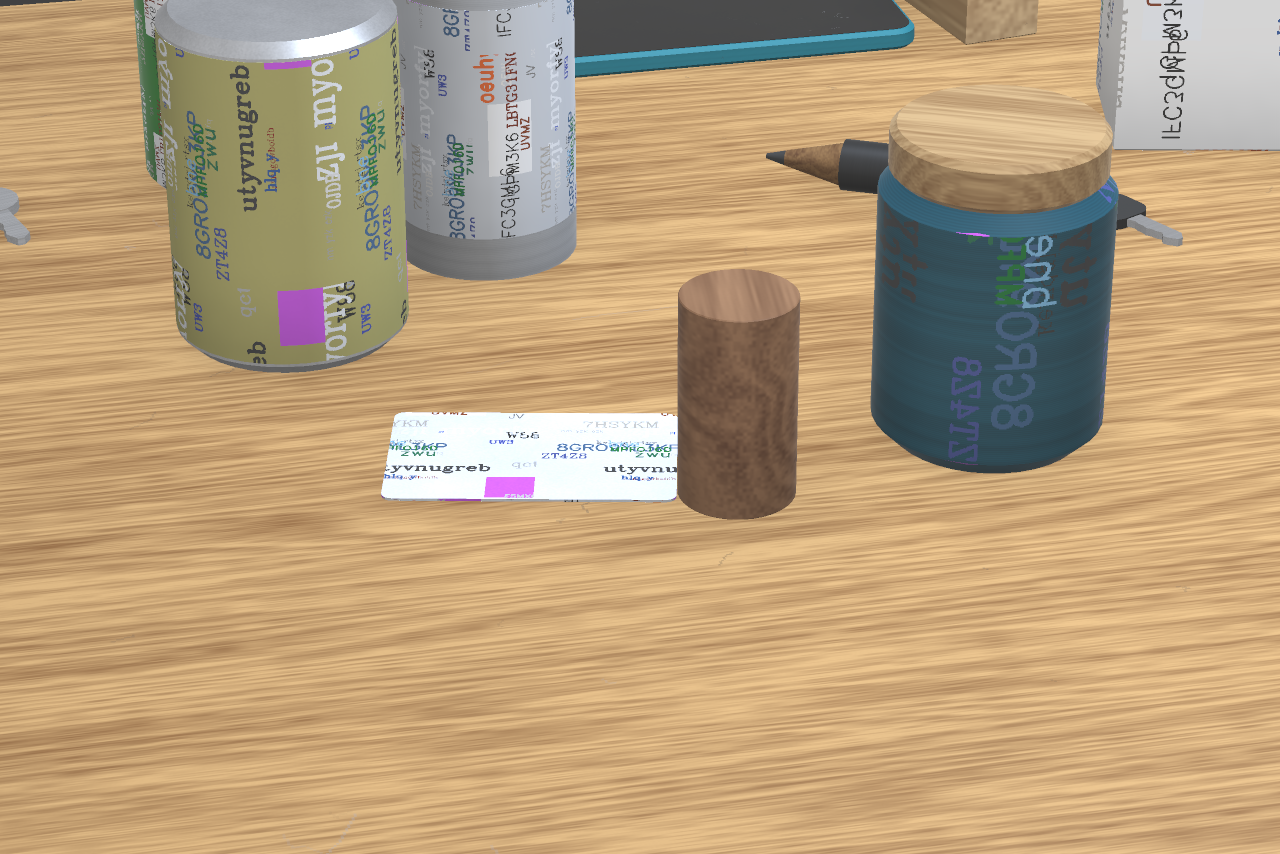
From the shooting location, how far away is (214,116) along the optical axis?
39.81 inches

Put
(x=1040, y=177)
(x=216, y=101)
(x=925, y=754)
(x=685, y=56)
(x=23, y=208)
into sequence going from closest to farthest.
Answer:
(x=925, y=754), (x=1040, y=177), (x=216, y=101), (x=23, y=208), (x=685, y=56)

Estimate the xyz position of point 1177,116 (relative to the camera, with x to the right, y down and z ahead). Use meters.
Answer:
(0.191, -0.110, 1.199)

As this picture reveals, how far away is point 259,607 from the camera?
3.037 ft

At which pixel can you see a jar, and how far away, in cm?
(993,278), 95.7 cm

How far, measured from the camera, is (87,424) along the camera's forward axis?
102.1cm

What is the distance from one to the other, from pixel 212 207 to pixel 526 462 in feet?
0.417

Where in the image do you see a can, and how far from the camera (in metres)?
(284,178), 1.017 metres

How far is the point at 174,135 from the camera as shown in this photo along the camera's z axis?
3.371ft

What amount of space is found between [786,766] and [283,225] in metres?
0.267

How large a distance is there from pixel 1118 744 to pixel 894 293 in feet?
0.567

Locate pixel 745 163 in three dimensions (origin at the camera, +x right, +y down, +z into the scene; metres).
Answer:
(0.037, -0.093, 1.196)

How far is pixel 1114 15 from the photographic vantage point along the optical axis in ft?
3.952

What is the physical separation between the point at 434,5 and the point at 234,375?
13.4 cm

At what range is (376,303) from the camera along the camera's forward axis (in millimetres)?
1051

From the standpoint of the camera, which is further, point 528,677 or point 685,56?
point 685,56

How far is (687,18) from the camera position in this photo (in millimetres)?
1300

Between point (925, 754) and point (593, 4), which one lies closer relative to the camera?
point (925, 754)

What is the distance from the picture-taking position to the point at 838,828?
32.73 inches
